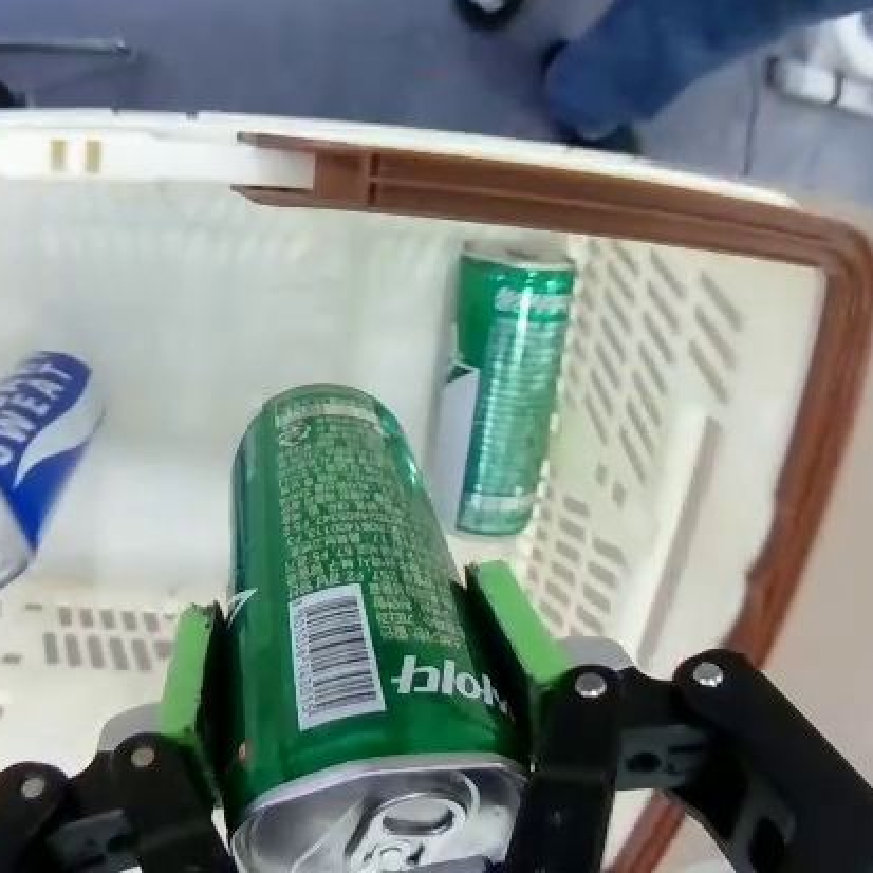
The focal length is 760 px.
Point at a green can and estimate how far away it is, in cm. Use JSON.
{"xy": [512, 313], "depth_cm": 31.7}
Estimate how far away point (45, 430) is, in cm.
28.9
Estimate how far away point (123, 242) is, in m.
0.335
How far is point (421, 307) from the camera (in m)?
0.352
